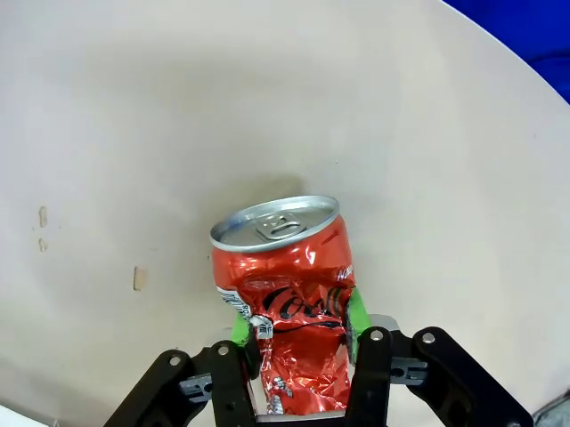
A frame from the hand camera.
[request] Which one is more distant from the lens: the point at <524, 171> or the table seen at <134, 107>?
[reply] the point at <524, 171>
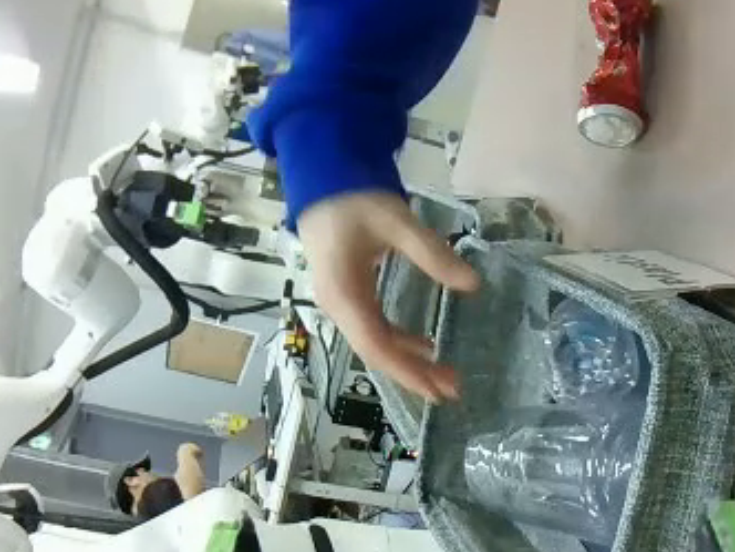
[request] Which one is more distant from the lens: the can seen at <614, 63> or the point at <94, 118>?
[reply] the point at <94, 118>
